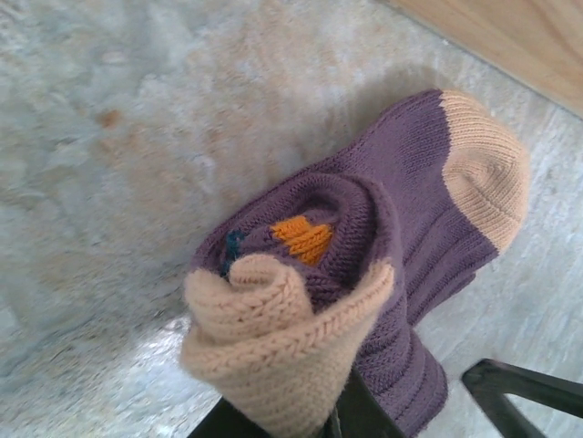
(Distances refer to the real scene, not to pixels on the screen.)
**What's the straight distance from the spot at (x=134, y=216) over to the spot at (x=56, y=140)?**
Straight line: 25 millimetres.

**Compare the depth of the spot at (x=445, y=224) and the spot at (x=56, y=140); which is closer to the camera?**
The spot at (x=56, y=140) sits closer.

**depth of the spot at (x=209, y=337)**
It's 63 millimetres away.

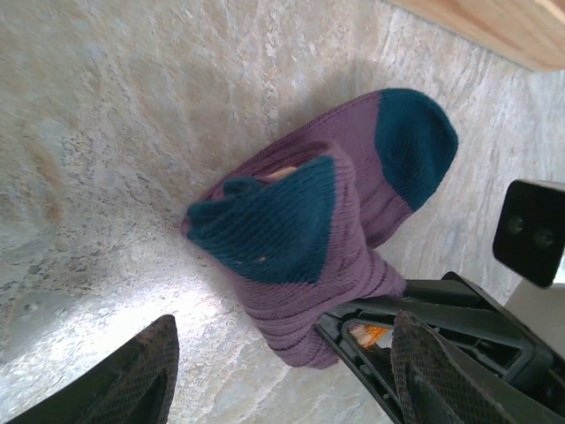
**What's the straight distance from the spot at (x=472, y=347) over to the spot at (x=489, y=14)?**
Straight line: 179 millimetres.

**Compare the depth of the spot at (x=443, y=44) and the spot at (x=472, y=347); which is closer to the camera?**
The spot at (x=472, y=347) sits closer.

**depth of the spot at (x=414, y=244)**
It's 232 millimetres away.

